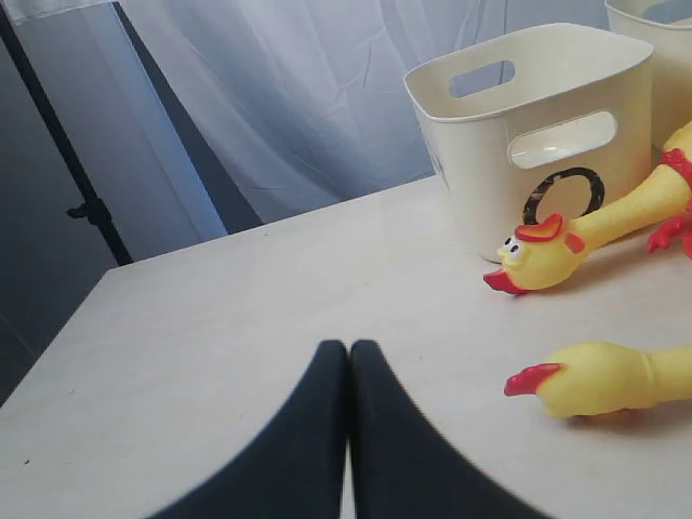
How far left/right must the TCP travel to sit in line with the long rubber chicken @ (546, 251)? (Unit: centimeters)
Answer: right by 14.9
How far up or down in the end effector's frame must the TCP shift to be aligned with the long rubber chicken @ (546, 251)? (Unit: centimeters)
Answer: down by 7.9
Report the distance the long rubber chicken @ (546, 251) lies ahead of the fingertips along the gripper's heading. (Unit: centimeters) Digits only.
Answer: 26.7
